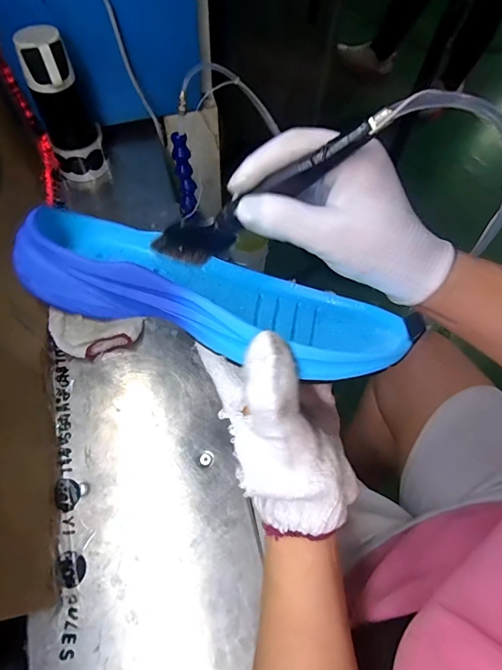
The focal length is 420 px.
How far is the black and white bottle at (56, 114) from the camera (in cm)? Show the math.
Edges: (30, 25), (93, 183)
Real size parallel to the image plane ~ 24.9 cm
Size in the image = sqrt((93 - 30)**2 + (183 - 25)**2) = 170 px
Depth = focal length * real size / size in the image = 420 * 24.9 / 170 = 61.5 cm
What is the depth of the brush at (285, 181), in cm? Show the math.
Edges: (155, 251), (401, 115)
Real size parallel to the image plane ~ 16.6 cm
Size in the image = sqrt((401 - 155)**2 + (251 - 115)**2) = 281 px
Depth = focal length * real size / size in the image = 420 * 16.6 / 281 = 24.8 cm
